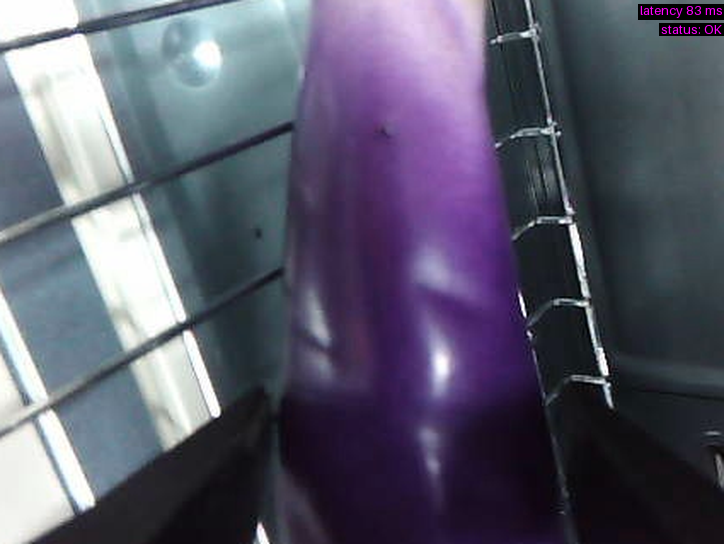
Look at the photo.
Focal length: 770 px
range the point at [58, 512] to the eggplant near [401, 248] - 13.5 centimeters
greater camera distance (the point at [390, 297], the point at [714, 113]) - the point at [714, 113]
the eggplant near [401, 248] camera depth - 10.1 centimeters
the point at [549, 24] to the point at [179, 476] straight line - 20.2 centimeters
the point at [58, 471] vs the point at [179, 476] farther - the point at [58, 471]
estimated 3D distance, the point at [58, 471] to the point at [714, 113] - 21.3 centimeters
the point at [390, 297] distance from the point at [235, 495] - 3.3 centimeters
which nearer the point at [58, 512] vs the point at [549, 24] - the point at [58, 512]
